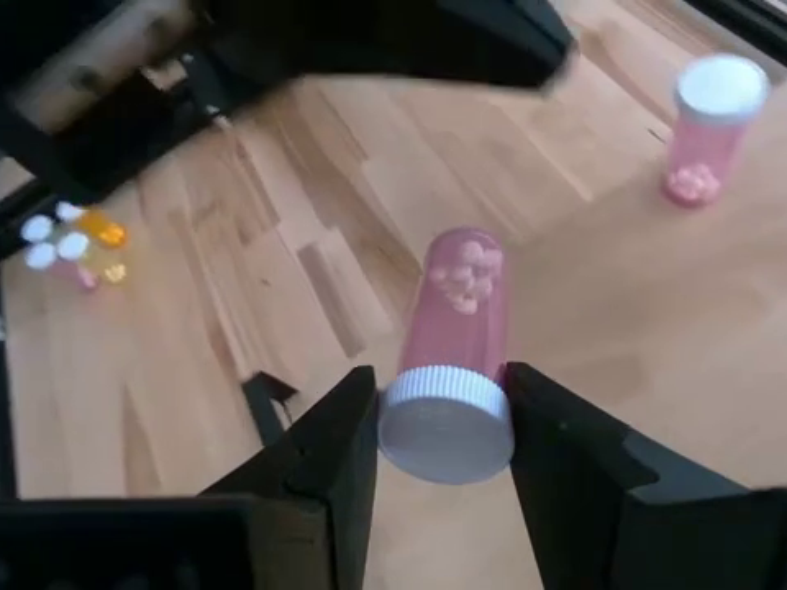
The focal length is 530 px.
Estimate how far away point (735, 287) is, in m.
0.211
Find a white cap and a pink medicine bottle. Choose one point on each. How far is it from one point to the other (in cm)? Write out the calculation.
White cap: at (446, 436), depth ≈ 9.9 cm
Pink medicine bottle: at (723, 84), depth ≈ 18.0 cm
Gap in the image plane ≈ 14.2 cm
Depth gap = 18.0 - 9.9 = 8.1 cm
Total distance = √(gap in the image plane² + depth gap²) = √(14.2² + 8.1²) = 16.3 cm
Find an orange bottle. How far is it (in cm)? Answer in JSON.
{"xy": [86, 220], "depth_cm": 51.6}
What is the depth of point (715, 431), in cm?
19.2
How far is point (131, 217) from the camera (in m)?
0.564
